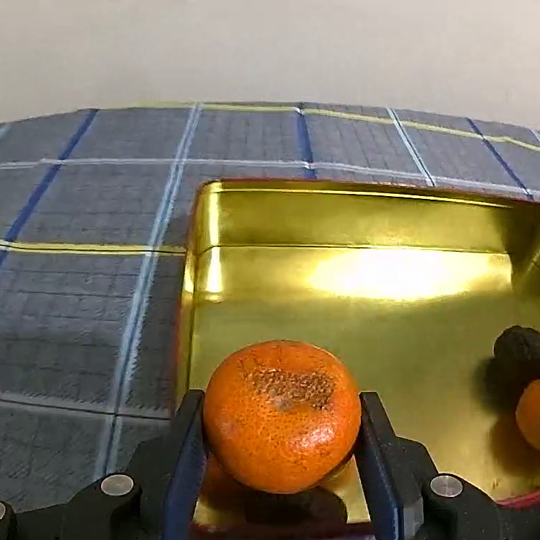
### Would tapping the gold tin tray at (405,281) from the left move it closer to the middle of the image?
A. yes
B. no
B. no

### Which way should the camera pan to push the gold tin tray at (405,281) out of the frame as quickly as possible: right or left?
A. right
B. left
B. left

